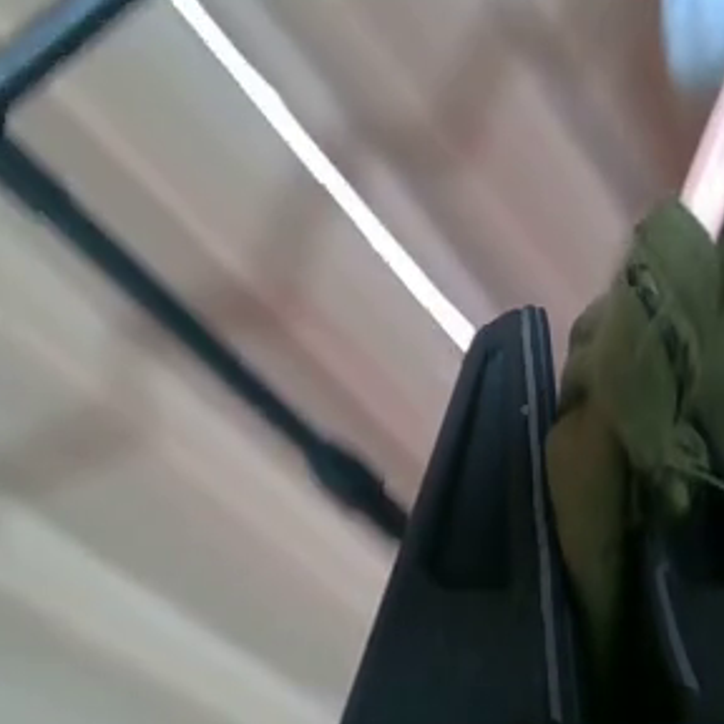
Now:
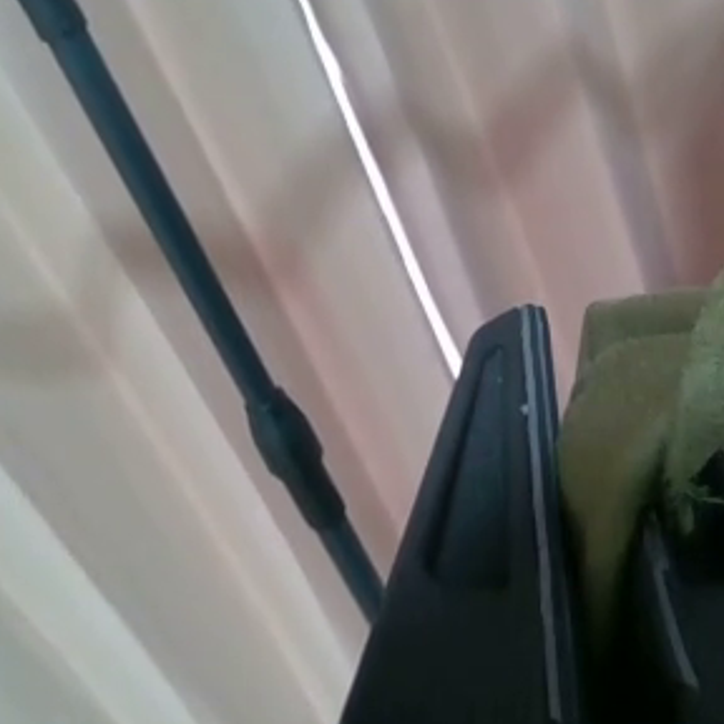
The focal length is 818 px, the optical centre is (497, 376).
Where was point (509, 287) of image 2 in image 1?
[498, 256]
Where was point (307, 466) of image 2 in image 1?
[375, 499]
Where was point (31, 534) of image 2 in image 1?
[137, 602]
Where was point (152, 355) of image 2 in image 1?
[193, 418]
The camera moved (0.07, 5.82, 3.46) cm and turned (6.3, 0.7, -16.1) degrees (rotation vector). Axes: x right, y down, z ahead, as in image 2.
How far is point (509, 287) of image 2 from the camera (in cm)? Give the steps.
Match in image 1: (498, 256)
Lens distortion: small
With the camera's turn undone = (498, 256) rotated by (-6.3, -0.7, 16.1) degrees = (509, 349)
Shift in y = 349 - 287 = 62 px
Pixels from centre = 349 - 376 = -27 px
Depth = (focal length * move down - pixels from centre * move ahead) / shift = (818 * 5.82 - (-27) * 3.46) / 62 = (4760.76 - (-93.42)) / 62 = 4854.18 / 62 = 78.3 cm
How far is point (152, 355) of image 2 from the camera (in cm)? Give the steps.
Match in image 1: (193, 418)
Lens distortion: small
With the camera's turn undone = (193, 418) rotated by (-6.3, -0.7, 16.1) degrees = (167, 419)
Shift in y = 419 - 355 = 64 px
Pixels from centre = 419 - 376 = 43 px
Depth = (focal length * move down - pixels from centre * move ahead) / shift = (818 * 5.82 - 43 * 3.46) / 64 = (4760.76 - 148.78) / 64 = 4611.98 / 64 = 72.1 cm
